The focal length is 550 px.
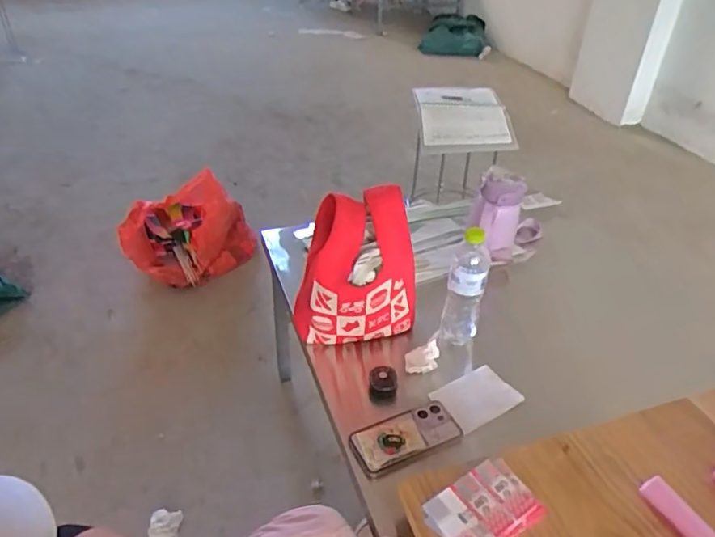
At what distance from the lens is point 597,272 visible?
1.24 meters

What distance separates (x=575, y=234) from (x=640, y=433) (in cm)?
57.5

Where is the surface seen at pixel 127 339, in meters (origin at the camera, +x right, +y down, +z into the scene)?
(-0.712, 0.219, 1.718)

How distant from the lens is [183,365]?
1624 millimetres

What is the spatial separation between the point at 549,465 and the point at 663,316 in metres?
0.67

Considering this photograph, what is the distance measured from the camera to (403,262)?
94.8 cm

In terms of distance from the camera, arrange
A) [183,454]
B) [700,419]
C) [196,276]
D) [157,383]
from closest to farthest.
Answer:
[700,419] → [183,454] → [157,383] → [196,276]

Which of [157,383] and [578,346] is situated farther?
[157,383]

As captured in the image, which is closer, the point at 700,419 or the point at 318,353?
the point at 700,419

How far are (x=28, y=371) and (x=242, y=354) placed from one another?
612mm

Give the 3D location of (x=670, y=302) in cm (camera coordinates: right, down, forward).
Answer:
(69.1, 7.6, 122.3)

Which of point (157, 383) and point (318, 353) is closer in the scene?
point (318, 353)

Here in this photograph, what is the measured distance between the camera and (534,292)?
1.25 metres

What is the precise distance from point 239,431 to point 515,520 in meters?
0.91

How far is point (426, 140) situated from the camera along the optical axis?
189.0 centimetres

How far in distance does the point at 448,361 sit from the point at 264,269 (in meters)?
1.07

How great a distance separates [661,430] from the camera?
79.8cm

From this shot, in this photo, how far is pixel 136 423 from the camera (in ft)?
4.69

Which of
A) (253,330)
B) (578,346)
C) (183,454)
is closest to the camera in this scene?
(578,346)

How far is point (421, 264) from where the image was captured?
1.19m

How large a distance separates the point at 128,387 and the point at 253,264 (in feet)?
2.07

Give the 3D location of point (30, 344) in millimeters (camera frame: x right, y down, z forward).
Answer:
(-1008, 233, 1709)

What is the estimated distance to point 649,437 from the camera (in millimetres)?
795
